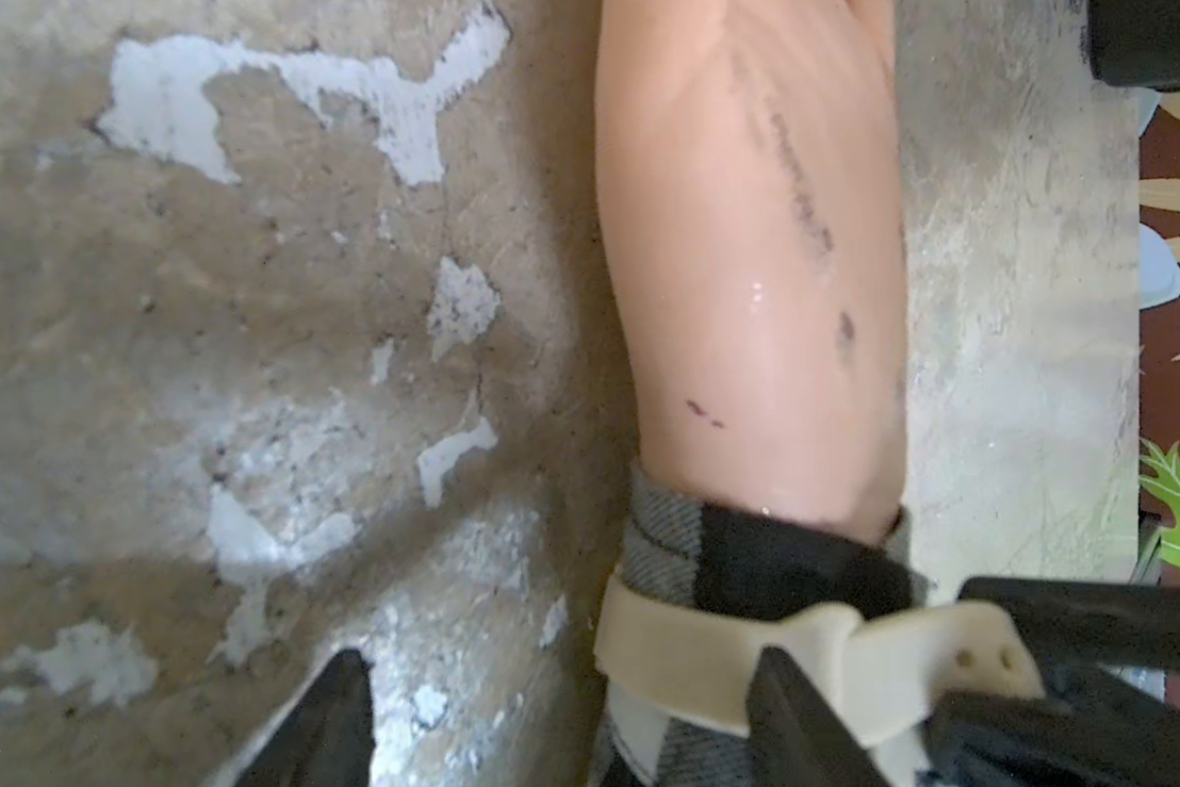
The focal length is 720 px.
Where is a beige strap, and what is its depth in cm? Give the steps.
Position in the image: (678, 655)
Endpoints: (594, 649), (1041, 684)
Span in pixels = sqrt((1041 - 594)**2 + (684 - 649)**2) = 448 px
True span ~ 6.6 cm
Distance from the camera = focal length * true span / span in pixels = 720 * 6.6 / 448 = 10.6 cm
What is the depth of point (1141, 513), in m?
0.563
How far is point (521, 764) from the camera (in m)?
0.130
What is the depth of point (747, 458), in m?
0.117
